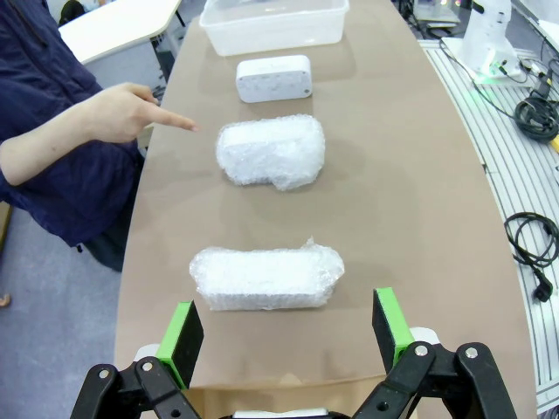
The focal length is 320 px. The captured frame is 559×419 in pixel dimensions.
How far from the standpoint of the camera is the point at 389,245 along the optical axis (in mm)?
421

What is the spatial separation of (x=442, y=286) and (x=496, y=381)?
1.149 ft

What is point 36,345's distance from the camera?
1349 mm

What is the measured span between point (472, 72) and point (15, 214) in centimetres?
286.2

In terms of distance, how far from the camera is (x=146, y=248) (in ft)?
1.526

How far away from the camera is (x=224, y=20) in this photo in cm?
70.1

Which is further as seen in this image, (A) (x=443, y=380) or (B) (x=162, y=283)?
(B) (x=162, y=283)

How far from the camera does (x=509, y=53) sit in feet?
2.209

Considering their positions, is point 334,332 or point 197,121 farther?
point 197,121

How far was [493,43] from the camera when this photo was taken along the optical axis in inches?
25.69

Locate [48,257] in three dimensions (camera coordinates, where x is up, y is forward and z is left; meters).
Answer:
(-0.274, 1.617, 1.481)

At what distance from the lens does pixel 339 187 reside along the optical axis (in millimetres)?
473

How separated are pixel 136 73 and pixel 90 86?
6.918 feet

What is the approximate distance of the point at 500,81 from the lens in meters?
0.722

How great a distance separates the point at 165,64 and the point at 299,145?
160.0 cm

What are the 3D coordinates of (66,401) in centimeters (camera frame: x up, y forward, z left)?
(-98.8, 118.1, 113.5)

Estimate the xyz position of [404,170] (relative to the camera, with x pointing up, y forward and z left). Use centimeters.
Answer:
(7.0, 47.3, -19.4)

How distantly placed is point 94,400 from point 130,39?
1079 millimetres

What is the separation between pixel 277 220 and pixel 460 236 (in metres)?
0.272

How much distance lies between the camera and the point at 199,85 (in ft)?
2.087

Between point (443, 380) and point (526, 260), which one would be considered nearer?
point (443, 380)

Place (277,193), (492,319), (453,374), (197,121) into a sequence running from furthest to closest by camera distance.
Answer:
(197,121), (277,193), (492,319), (453,374)

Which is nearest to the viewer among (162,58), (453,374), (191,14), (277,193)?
(453,374)
